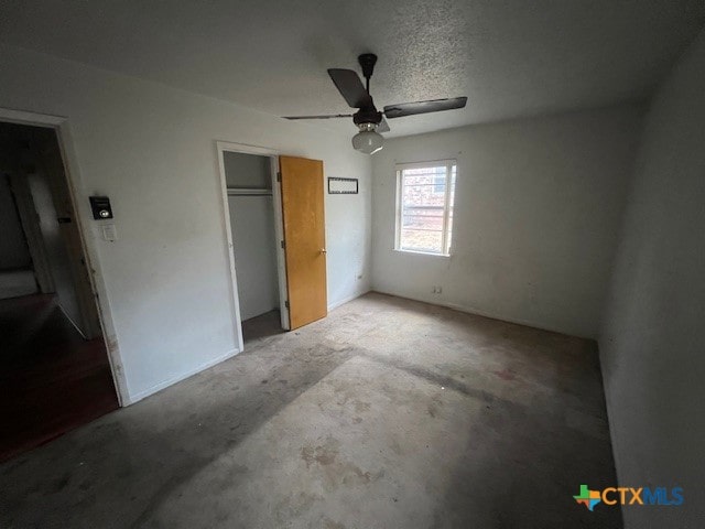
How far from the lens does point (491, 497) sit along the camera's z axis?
4.89 feet

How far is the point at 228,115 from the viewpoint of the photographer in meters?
2.51

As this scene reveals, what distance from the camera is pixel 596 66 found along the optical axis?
1.85 meters

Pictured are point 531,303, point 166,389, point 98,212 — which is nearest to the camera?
point 98,212

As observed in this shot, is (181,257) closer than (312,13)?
No

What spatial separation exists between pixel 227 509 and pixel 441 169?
3.94 metres

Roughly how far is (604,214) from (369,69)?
2.78m

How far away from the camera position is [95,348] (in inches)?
116

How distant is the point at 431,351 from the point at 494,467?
1.31m

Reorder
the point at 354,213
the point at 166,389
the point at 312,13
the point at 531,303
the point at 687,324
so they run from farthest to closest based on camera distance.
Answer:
1. the point at 354,213
2. the point at 531,303
3. the point at 166,389
4. the point at 312,13
5. the point at 687,324

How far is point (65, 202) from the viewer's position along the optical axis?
2805 millimetres

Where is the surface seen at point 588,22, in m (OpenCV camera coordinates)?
(1.17, -1.19, 1.37)

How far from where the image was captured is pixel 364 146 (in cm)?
196

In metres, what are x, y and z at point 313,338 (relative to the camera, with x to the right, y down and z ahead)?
(-0.45, 0.86, 3.21)

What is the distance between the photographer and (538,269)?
3295 mm

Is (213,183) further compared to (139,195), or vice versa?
(213,183)

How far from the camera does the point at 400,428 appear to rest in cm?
195

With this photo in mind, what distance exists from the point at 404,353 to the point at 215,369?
6.13 feet

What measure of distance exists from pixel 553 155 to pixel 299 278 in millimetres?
3142

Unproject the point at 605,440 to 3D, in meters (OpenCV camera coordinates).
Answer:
(1.67, 1.16, 1.83)

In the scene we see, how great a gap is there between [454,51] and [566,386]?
2697mm

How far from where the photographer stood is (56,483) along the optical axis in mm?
1575

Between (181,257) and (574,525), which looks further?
(181,257)
